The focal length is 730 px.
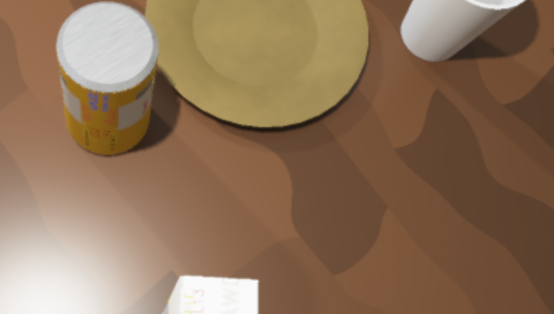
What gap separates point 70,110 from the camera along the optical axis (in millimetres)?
512

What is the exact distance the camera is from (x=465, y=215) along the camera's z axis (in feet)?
2.02

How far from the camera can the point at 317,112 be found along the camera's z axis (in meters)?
0.60

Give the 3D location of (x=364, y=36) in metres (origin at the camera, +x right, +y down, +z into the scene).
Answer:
(0.072, -0.101, 0.637)

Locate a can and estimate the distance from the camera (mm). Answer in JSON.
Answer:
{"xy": [108, 76], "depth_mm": 458}

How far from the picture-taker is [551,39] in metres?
0.69

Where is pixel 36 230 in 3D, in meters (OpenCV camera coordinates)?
(-0.180, 0.056, 0.533)

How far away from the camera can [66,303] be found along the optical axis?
0.52 meters

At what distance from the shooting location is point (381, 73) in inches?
25.41

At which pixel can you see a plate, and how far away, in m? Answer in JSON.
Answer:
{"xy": [257, 27], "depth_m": 0.631}

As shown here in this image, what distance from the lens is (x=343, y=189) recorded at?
1.968 feet

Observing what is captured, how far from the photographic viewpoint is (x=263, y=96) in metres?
0.60
